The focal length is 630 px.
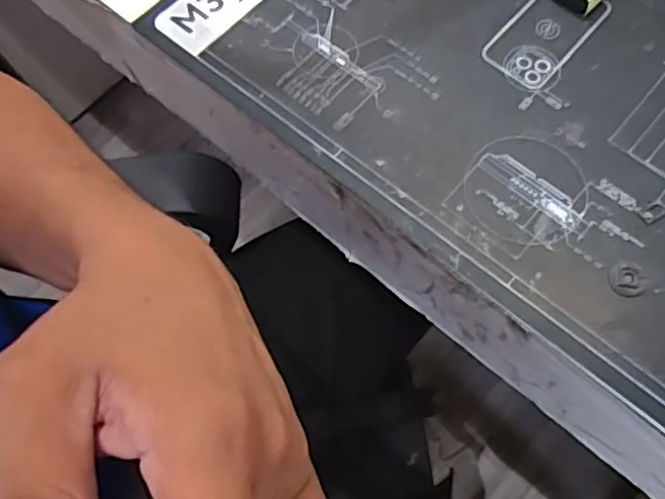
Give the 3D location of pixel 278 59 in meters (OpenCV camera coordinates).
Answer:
(-0.033, -0.121, 0.416)

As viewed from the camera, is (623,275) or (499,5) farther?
(499,5)

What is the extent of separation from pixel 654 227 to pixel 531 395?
0.464 ft

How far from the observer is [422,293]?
1.398 ft

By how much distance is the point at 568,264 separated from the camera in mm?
342

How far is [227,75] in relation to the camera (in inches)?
16.31

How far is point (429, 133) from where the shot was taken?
1.250 ft

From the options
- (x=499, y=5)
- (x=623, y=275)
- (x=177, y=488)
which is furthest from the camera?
(x=499, y=5)

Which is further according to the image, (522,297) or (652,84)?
(652,84)

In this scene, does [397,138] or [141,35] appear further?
[141,35]

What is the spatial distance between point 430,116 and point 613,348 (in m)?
0.17

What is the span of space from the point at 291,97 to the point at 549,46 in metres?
0.17

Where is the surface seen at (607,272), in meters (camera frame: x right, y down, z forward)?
(0.154, 0.013, 0.335)

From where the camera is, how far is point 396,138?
1.255 ft

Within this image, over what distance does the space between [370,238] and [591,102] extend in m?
0.16

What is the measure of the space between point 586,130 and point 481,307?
127 mm

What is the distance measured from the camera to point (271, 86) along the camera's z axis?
1.340 feet

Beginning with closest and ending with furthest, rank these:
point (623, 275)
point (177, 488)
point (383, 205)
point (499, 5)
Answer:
1. point (177, 488)
2. point (623, 275)
3. point (383, 205)
4. point (499, 5)

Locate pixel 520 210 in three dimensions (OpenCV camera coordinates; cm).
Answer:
(11.0, -2.3, 35.8)

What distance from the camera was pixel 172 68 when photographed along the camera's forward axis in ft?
1.47

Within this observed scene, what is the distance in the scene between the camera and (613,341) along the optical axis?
1.053 feet

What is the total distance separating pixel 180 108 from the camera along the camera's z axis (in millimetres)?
528

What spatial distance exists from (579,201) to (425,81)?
12.3 cm
